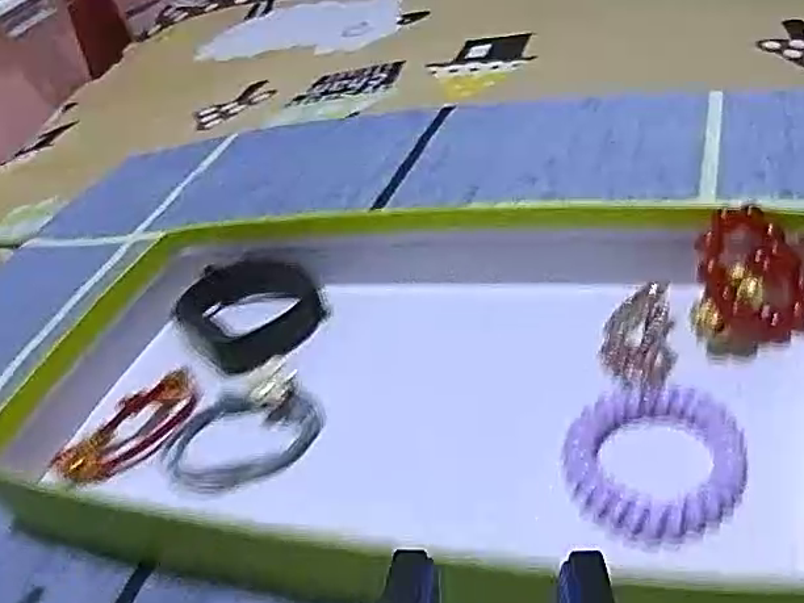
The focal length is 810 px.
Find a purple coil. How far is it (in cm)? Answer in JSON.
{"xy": [653, 522], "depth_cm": 20.9}
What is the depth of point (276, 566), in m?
0.208
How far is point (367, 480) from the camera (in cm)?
24.8
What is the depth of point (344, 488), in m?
0.247
